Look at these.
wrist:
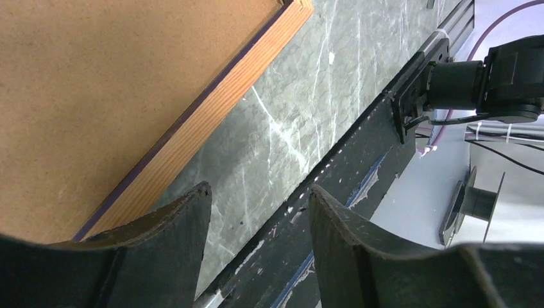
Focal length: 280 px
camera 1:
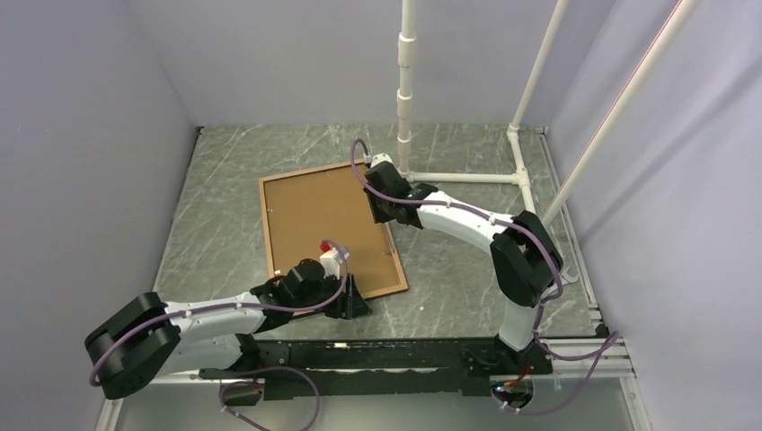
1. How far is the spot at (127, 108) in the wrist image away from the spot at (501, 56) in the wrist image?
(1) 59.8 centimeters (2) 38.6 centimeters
2
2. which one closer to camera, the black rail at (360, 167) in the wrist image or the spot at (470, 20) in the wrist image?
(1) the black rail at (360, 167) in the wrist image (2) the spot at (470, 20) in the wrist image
1
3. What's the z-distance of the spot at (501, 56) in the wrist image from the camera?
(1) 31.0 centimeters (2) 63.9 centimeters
1
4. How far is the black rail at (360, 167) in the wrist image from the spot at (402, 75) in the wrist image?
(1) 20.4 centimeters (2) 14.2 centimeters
2
